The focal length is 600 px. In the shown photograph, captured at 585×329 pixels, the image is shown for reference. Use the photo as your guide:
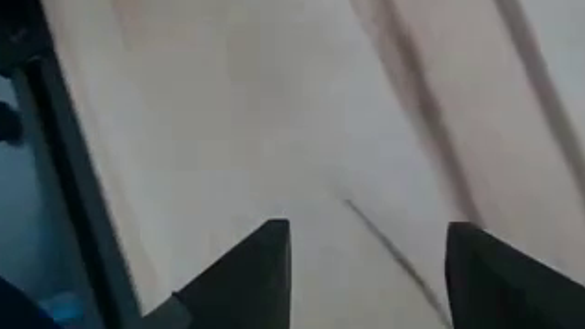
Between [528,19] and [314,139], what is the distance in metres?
0.071

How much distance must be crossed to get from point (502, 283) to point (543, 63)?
0.106m

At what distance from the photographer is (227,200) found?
0.609 ft

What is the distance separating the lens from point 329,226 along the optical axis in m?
0.176

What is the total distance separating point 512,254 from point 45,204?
0.175 metres

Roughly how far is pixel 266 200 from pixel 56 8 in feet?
0.336

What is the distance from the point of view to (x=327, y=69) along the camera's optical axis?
183 millimetres

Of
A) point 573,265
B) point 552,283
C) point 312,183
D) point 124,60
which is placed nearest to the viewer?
point 552,283

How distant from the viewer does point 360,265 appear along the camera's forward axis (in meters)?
0.173

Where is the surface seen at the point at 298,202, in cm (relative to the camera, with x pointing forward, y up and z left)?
(18.0, -1.1, -0.2)

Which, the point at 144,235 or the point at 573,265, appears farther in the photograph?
the point at 144,235

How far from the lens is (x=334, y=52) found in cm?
18.3

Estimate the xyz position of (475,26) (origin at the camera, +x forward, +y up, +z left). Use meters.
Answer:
(0.173, 0.040, -0.054)

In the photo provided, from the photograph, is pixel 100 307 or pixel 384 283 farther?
pixel 100 307

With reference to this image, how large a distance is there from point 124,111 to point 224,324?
0.143 m

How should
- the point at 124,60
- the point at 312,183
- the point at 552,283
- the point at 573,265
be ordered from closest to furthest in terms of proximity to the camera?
the point at 552,283
the point at 573,265
the point at 312,183
the point at 124,60

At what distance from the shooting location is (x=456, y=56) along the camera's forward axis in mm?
173

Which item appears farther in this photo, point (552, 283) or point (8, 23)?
point (8, 23)

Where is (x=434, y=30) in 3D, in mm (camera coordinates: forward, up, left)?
(176, 40, -42)

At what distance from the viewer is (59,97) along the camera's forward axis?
0.678ft

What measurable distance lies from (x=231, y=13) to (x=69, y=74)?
6.0cm

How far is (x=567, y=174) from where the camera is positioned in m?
0.162

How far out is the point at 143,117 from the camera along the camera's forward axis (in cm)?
19.6
